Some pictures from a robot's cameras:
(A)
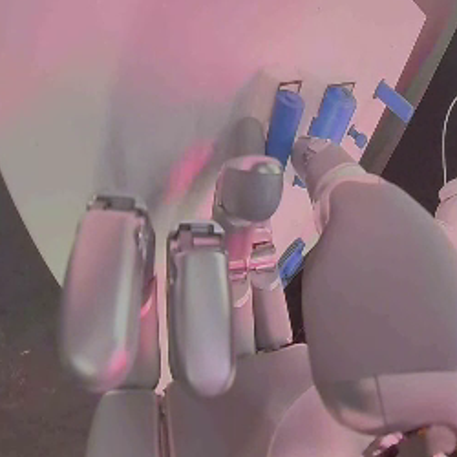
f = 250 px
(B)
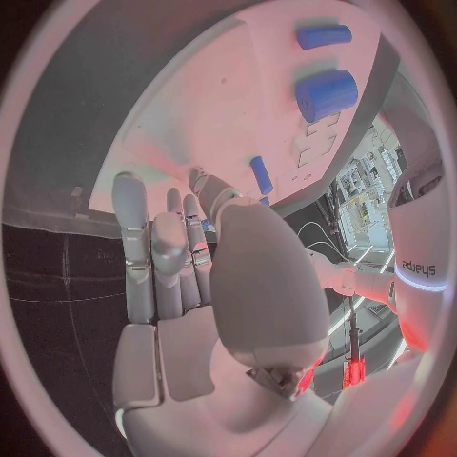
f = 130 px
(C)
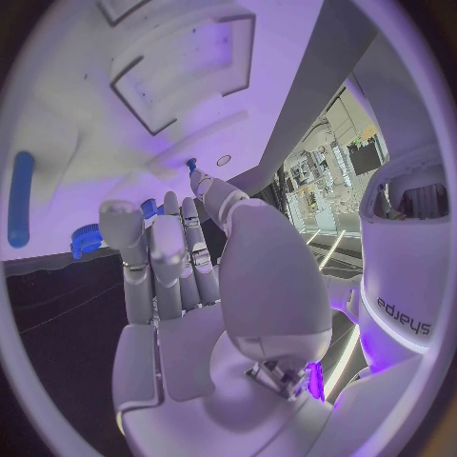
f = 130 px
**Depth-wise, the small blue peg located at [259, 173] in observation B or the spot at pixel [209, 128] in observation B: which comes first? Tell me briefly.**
The spot at pixel [209, 128] in observation B is nearer the lens.

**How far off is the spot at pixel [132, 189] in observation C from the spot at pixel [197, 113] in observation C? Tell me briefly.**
I'd say 10.3 centimetres.

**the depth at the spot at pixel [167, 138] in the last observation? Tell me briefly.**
It's 9.5 centimetres away.

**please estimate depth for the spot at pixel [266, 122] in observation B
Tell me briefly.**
The spot at pixel [266, 122] in observation B sits about 12.0 centimetres away.

